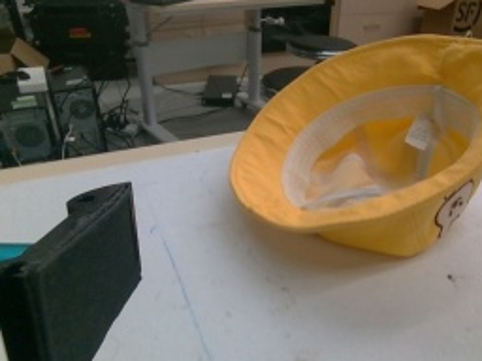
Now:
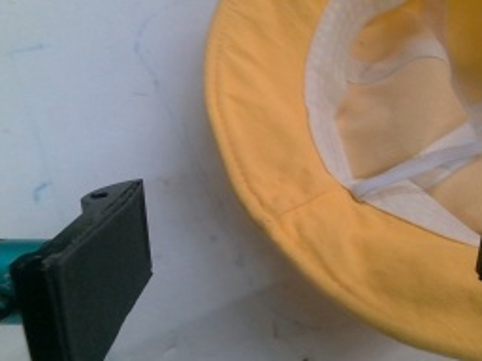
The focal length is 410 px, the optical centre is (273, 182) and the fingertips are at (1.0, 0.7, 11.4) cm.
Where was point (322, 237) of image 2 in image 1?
[280, 213]
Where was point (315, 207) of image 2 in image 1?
[279, 208]
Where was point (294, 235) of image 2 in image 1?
[266, 213]
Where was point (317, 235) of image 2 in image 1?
[277, 213]
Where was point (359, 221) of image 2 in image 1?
[301, 212]
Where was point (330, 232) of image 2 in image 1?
[284, 213]
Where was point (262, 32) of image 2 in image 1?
[259, 157]
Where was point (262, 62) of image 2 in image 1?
[259, 167]
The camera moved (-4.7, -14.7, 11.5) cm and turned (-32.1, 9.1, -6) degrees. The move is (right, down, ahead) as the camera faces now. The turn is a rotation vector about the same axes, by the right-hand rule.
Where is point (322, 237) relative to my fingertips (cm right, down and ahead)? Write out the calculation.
In image 1: (280, 213)
Lens distortion: small
Corrected for the turn = (280, 213) rotated by (32.1, -9.1, 6) degrees = (219, -38)
Shift in y = -38 - 237 = -275 px
Pixels from centre = -38 - 182 = -220 px
Depth = (focal length * move down - pixels from centre * move ahead) / shift = (410 * (-14.7) - (-220) * 11.5) / (-275) = (-6027 - (-2530)) / (-275) = -3497 / (-275) = 12.7 cm
Right of the camera = (x - centre x) * depth / focal length = (322 - 273) * 12.7 / 410 = 1.5 cm
Down from the camera = (y - centre y) * depth / focal length = (237 - 182) * 12.7 / 410 = 1.7 cm
Offset = (right, down, depth) - fingertips = (1.5, 1.7, 12.7) - (1.0, 0.7, 11.4) = (0.5, 1.0, 1.3) cm
Between the fingers? maybe
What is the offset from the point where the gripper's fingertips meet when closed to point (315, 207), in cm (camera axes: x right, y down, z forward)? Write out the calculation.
In image 1: (279, 208)
Lens distortion: small
Corrected for the turn = (279, 208) rotated by (32.1, -9.1, 6) degrees = (218, -45)
Shift in y = -45 - 207 = -252 px
Pixels from centre = -45 - 182 = -227 px
Depth = (focal length * move down - pixels from centre * move ahead) / shift = (410 * (-14.7) - (-227) * 11.5) / (-252) = (-6027 - (-2610.5)) / (-252) = -3416.5 / (-252) = 13.6 cm
Right of the camera = (x - centre x) * depth / focal length = (315 - 273) * 13.6 / 410 = 1.4 cm
Down from the camera = (y - centre y) * depth / focal length = (207 - 182) * 13.6 / 410 = 0.8 cm
Offset = (right, down, depth) - fingertips = (1.4, 0.8, 13.6) - (1.0, 0.7, 11.4) = (0.4, 0.1, 2.2) cm
Between the fingers? no
